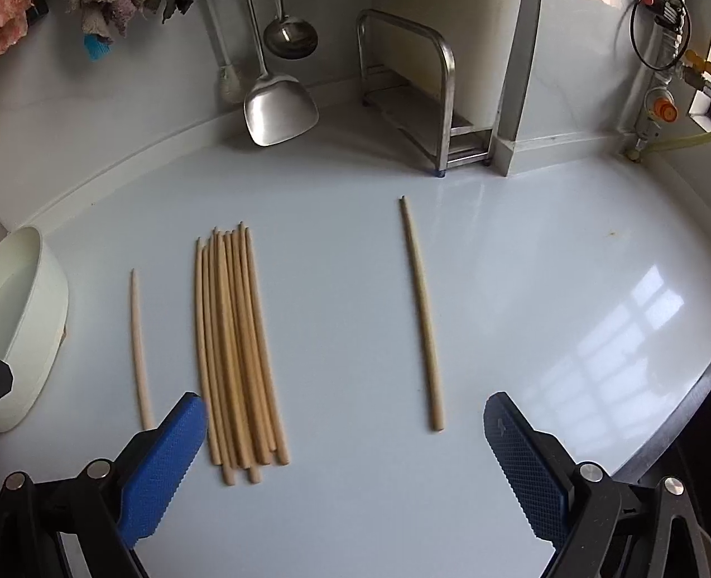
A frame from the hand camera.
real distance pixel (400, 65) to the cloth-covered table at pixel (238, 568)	cloth-covered table not visible
metal spatula pixel	(280, 107)
